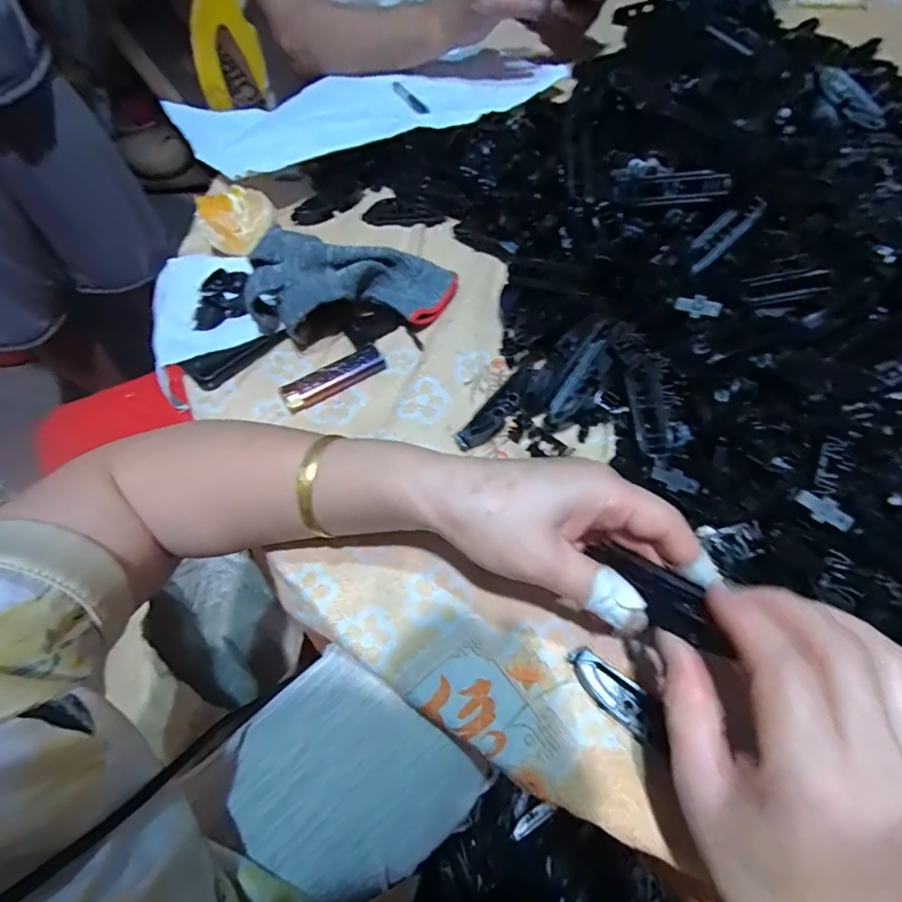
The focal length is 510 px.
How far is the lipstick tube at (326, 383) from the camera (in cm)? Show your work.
Opposite edges: (283, 403), (382, 354)
Real span ~ 8.2 cm
Span in pixels = sqrt((382 - 283)**2 + (403 - 354)**2) = 110 px
Depth = focal length * real span / span in pixels = 510 * 8.2 / 110 = 38.0 cm
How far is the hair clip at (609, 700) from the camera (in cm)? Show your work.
Opposite edges: (569, 655), (656, 731)
Real span ~ 5.6 cm
Span in pixels = sqrt((656 - 569)**2 + (731 - 655)**2) = 116 px
Depth = focal length * real span / span in pixels = 510 * 5.6 / 116 = 24.6 cm
